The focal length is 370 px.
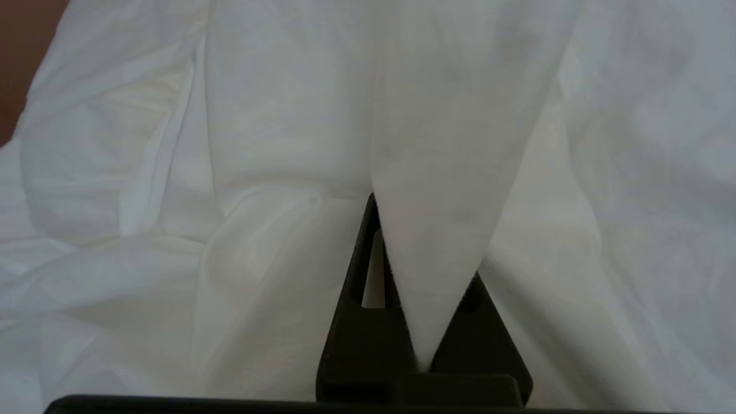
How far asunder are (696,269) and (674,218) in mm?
19

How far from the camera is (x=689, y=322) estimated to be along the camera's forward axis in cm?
11.9

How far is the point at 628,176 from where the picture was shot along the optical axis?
14.2cm

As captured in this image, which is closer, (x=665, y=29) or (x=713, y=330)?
(x=713, y=330)

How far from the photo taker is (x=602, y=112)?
15.5cm

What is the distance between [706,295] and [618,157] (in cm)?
5.6

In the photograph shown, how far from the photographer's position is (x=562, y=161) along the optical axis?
15.4 cm

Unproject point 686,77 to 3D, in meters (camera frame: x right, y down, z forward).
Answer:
(0.123, -0.052, 0.143)

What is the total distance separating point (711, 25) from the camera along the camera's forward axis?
15.0 cm

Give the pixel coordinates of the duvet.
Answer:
(437, 173)

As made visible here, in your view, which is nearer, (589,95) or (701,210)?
(701,210)

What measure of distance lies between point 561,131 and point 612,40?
0.157ft

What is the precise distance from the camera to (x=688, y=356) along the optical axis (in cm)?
11.7

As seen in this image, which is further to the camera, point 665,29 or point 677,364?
point 665,29

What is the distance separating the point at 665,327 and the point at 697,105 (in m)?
0.083

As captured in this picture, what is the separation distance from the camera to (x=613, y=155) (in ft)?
0.482

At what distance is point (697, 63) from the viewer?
144 mm

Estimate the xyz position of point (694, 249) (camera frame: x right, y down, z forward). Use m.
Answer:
(0.109, 0.013, 0.124)
